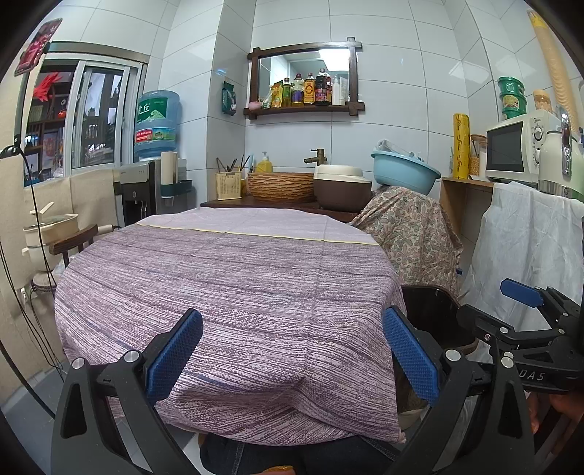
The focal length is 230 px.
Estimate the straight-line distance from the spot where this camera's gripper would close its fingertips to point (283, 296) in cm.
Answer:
17.1

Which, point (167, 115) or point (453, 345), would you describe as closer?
point (453, 345)

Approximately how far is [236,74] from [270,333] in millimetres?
1532

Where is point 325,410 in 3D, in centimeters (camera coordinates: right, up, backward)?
(3.4, -17.7, -18.9)

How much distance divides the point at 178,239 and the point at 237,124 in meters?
1.078

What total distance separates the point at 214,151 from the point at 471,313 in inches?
50.70

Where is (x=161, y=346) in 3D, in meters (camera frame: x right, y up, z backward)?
(-0.052, -0.040, -0.071)

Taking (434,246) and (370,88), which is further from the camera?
(370,88)

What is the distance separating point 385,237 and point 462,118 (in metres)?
0.790

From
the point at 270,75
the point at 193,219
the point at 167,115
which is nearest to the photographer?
the point at 193,219

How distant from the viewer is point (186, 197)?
1.172 meters

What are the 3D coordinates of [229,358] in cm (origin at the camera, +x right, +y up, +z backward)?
(-6.0, -10.6, -18.5)

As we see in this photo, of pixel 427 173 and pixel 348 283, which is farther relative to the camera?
pixel 427 173

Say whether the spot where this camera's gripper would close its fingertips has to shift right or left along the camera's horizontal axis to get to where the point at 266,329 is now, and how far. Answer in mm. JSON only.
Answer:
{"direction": "left", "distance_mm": 29}

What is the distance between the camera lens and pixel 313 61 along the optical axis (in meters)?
1.090

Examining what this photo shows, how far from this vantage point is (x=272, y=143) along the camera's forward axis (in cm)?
134.4

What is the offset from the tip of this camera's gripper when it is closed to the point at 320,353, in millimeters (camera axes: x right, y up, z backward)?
(27, -73, -72)

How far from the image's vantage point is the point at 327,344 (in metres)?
0.214

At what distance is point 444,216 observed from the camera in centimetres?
77.7

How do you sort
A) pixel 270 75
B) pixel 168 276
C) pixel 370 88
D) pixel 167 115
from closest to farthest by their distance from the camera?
pixel 168 276 < pixel 167 115 < pixel 370 88 < pixel 270 75

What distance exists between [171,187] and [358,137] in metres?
1.067

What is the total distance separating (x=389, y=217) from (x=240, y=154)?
1032 mm

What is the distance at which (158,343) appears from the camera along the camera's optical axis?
0.072 m

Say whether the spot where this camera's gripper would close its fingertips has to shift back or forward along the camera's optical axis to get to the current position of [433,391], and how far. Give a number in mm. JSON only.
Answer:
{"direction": "back", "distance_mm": 78}

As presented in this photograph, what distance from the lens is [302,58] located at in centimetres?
109.9

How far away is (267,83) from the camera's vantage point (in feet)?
4.029

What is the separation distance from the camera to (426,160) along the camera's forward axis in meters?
1.077
